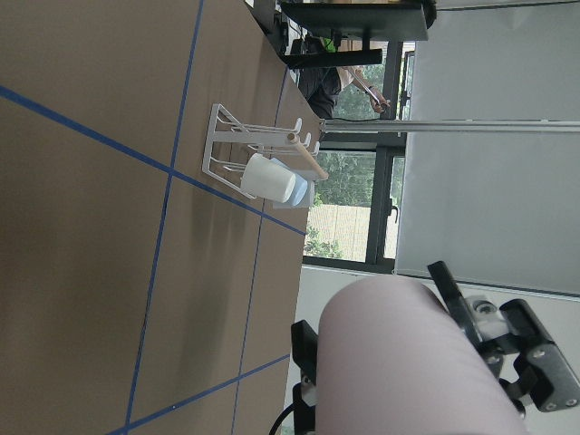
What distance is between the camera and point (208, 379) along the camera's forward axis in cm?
85.9

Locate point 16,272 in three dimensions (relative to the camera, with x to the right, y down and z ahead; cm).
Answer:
(-28.6, 5.5, 43.8)

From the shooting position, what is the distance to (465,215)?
246.1cm

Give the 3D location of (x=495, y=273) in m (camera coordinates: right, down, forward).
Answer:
(1.157, 0.302, 2.380)

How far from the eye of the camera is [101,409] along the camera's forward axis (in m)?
0.58

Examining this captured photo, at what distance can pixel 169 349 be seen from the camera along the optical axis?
0.72 m

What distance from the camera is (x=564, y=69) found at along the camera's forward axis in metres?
2.46

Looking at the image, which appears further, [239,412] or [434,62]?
[434,62]

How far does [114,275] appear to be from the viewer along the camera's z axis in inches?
22.69

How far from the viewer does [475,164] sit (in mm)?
2476

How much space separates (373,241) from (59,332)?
2.38m

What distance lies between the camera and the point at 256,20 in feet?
3.31

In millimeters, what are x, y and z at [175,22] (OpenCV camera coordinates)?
(-180, -309, 658)

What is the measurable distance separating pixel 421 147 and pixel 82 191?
2374 mm

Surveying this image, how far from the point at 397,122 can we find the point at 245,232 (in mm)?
691

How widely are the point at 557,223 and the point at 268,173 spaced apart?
7.165 ft

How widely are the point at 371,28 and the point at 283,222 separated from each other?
0.56 meters

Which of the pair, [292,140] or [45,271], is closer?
[45,271]

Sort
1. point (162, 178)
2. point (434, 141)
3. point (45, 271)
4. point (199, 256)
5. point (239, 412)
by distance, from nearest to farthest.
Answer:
point (45, 271)
point (162, 178)
point (199, 256)
point (239, 412)
point (434, 141)

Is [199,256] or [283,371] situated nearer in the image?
[199,256]

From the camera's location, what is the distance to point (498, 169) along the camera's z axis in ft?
7.98

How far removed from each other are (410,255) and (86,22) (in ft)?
7.55

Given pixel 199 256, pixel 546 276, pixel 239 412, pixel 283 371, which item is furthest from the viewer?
pixel 546 276
